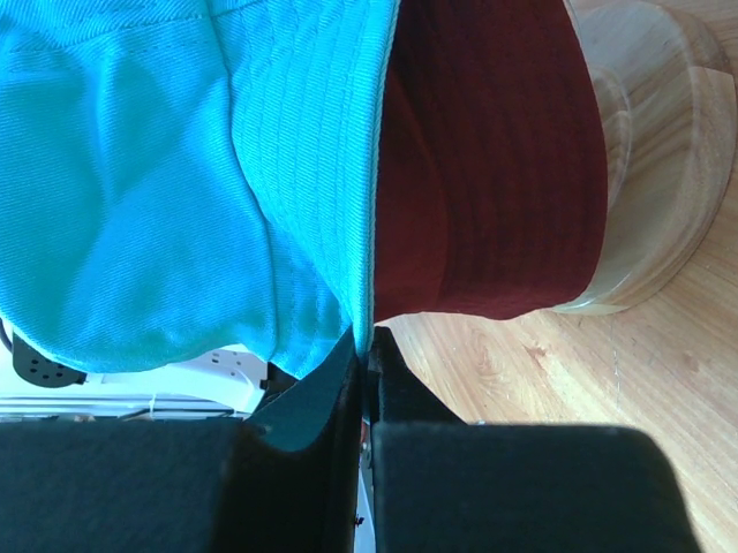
[request] Roughly how far is the spot at (x=280, y=309) from the spot at (x=419, y=393) in the actual scene? Report lengths in centimetres. Use a full sentence.
[reply] The vector from the spot at (x=280, y=309) to the spot at (x=419, y=393) has a length of 7.5 centimetres.
[request] What is the depth value of the spot at (x=220, y=46)? Report lengths in centimetres. Use a full sentence.
[reply] The depth at the spot at (x=220, y=46) is 14.5 centimetres.
[request] What's the depth of the spot at (x=419, y=274) in this frame? Report lengths in centimetres. Use a full sentence.
[reply] Looking through the camera, the spot at (x=419, y=274) is about 15.6 centimetres away.
[request] does the spot at (x=280, y=309) sit further than 8 centimetres away from the lens
(yes/no)
[reply] yes
[request] Out of the spot at (x=679, y=25) and the spot at (x=247, y=50), which one is the farther away? Use a full sentence.
[reply] Of the spot at (x=679, y=25) and the spot at (x=247, y=50), the one farther from the camera is the spot at (x=679, y=25).
[request] Next, the distance between the spot at (x=679, y=25) and the spot at (x=693, y=264). Report lengths in centimetres. Use a full sentence.
[reply] The spot at (x=679, y=25) and the spot at (x=693, y=264) sit about 9.7 centimetres from each other.
